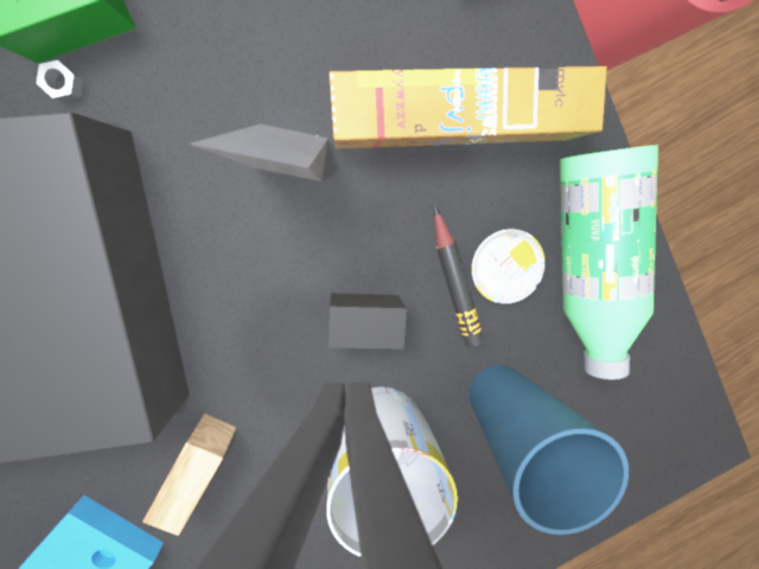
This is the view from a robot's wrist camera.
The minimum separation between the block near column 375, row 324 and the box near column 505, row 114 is 10.4 centimetres.
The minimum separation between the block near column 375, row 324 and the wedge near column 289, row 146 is 8.1 centimetres.
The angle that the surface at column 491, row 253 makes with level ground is 0°.
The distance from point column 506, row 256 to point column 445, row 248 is 5.4 centimetres.
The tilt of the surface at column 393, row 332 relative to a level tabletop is 0°.
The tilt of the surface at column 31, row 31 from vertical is 1°.
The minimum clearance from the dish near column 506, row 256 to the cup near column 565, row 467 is 5.4 centimetres.
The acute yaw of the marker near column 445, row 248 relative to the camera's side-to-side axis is 71°.
